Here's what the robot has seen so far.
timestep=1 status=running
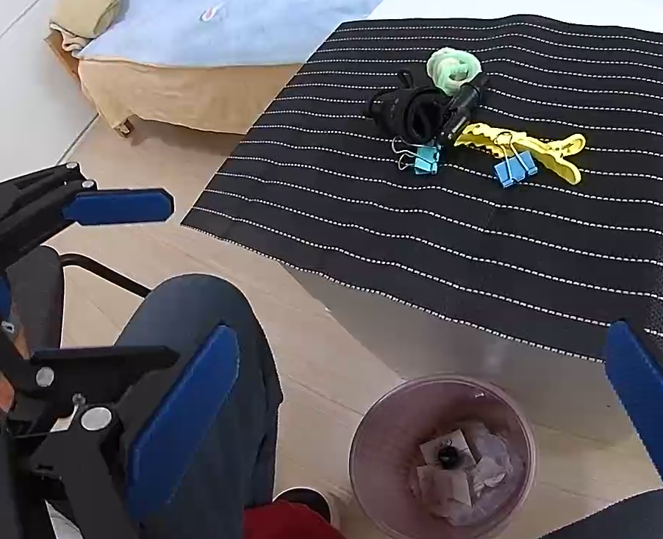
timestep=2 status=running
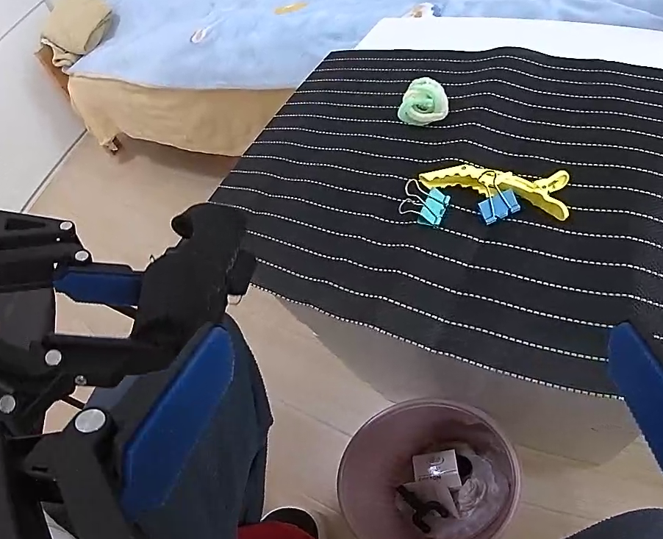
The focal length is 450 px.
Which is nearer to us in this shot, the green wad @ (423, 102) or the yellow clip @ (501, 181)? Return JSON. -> {"estimate": "yellow clip"}
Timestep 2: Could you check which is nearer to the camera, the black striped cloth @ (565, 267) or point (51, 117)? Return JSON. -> {"estimate": "black striped cloth @ (565, 267)"}
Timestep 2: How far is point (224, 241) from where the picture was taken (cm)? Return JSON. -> {"estimate_cm": 18.1}
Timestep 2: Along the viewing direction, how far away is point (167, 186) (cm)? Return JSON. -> {"estimate_cm": 136.6}
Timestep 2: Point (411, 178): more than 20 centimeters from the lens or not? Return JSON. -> {"estimate": true}
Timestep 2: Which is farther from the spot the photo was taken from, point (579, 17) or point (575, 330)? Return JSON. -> {"estimate": "point (579, 17)"}
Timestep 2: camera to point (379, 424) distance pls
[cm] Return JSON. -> {"estimate_cm": 53.3}
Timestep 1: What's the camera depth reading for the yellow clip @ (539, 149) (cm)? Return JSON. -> {"estimate_cm": 25.4}
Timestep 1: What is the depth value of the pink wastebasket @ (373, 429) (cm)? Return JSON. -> {"estimate_cm": 53.7}
